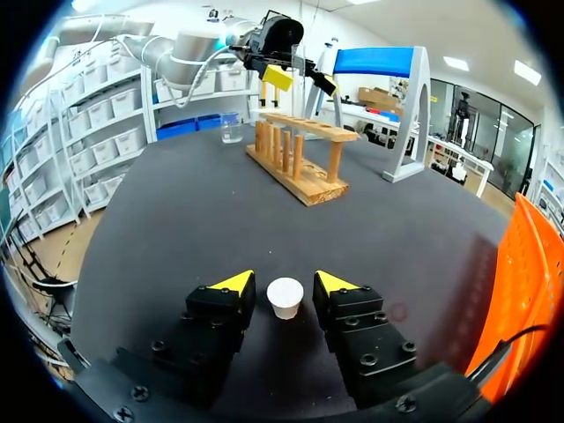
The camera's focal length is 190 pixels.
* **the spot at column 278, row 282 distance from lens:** 4.0 inches.
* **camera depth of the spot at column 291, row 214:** 8.2 inches.
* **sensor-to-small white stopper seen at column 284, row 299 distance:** 3.6 inches.
